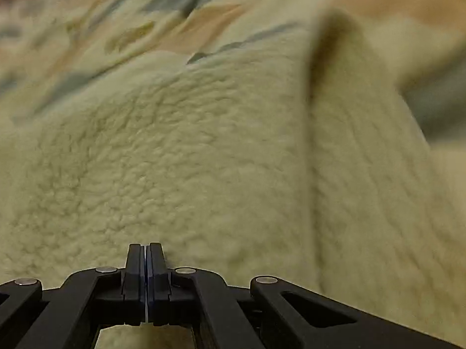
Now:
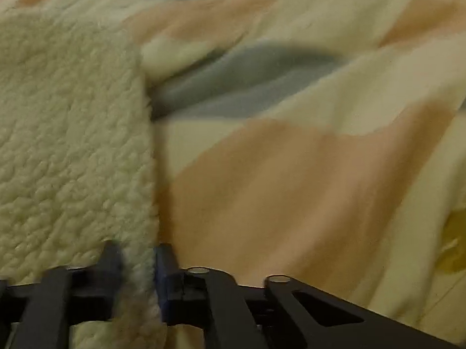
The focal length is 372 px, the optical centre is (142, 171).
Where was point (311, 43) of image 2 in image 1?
out of view
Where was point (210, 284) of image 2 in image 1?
on the gripper
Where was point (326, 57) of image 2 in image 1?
out of view
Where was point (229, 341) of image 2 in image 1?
on the gripper
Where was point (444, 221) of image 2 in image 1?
out of view
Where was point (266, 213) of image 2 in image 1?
out of view
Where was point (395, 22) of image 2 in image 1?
out of view
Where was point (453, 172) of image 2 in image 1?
out of view
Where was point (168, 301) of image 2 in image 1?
on the gripper
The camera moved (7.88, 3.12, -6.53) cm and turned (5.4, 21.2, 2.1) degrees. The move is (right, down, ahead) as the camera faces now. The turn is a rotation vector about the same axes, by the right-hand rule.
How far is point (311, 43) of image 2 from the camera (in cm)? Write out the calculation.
In image 1: out of view, so can't triangulate
Depth ≈ 27.9 cm
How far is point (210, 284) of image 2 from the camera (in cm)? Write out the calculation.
In image 1: it moves with the camera, so can't triangulate
Depth ≈ 9.1 cm
